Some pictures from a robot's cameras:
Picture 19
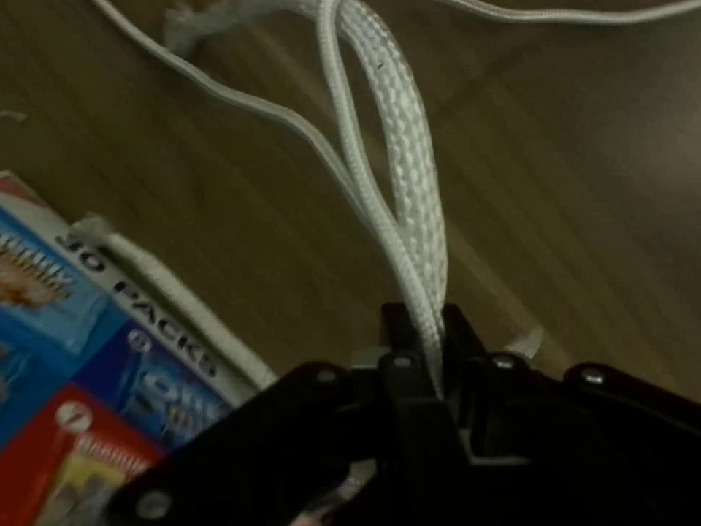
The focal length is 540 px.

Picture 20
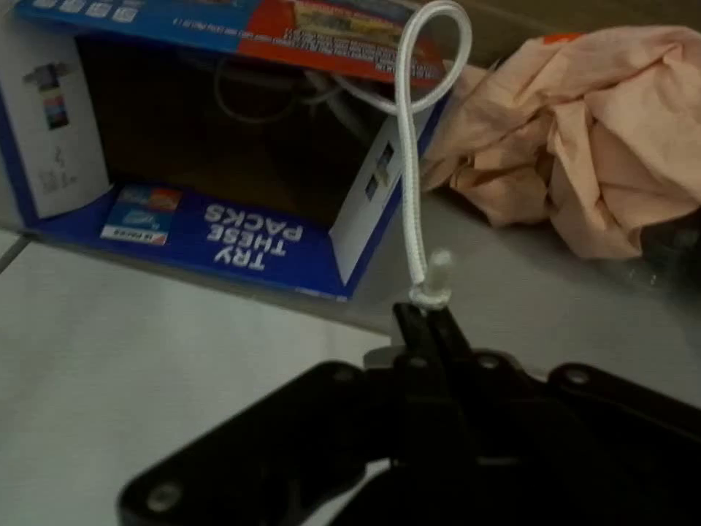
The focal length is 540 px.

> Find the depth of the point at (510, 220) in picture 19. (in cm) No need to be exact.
Approximately 34 centimetres
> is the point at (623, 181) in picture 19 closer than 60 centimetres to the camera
Yes
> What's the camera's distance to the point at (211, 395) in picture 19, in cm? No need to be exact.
Approximately 33 centimetres
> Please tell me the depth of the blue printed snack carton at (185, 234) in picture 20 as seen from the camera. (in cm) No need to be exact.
Approximately 39 centimetres
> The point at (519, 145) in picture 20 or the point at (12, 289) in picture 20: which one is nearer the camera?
The point at (12, 289) in picture 20
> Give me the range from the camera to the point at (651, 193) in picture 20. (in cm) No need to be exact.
Approximately 42 centimetres
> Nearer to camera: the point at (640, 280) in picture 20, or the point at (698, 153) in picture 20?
The point at (698, 153) in picture 20
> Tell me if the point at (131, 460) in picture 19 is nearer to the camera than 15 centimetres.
No
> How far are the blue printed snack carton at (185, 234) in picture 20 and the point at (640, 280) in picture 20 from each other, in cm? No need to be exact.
Approximately 42 centimetres
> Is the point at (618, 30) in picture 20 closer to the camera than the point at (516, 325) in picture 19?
No
